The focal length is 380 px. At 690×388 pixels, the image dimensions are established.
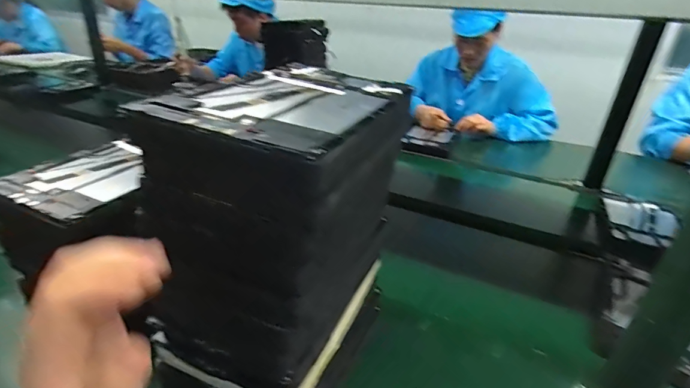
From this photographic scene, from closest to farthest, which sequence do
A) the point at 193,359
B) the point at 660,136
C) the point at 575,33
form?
the point at 193,359 < the point at 660,136 < the point at 575,33

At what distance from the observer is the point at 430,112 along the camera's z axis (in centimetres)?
135.2

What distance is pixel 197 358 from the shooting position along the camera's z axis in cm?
34.2

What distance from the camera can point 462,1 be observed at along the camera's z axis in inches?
16.91

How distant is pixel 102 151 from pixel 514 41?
1.700 m

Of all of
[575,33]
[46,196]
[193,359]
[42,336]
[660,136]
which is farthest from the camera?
[575,33]

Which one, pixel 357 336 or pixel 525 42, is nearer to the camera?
pixel 357 336

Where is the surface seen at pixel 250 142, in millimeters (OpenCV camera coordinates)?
(-56, -30, 226)

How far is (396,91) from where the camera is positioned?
38.4cm

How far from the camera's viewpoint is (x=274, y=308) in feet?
0.917

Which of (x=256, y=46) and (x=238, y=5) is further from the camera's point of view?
(x=256, y=46)

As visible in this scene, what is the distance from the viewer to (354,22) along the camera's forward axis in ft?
4.811

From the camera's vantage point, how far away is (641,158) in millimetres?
1366

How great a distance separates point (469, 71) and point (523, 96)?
0.229 metres

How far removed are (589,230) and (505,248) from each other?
0.219 m

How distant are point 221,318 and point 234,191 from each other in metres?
0.117

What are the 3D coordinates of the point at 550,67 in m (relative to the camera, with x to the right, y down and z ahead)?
(0.921, -0.566, 1.723)

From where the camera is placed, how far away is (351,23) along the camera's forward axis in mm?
1462

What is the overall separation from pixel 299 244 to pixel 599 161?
1025mm

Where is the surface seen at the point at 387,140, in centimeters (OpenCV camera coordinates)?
(3.9, -5.0, 35.9)

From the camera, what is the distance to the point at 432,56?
151.3 cm

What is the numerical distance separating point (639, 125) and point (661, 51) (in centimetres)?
24.2

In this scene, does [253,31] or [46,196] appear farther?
[253,31]
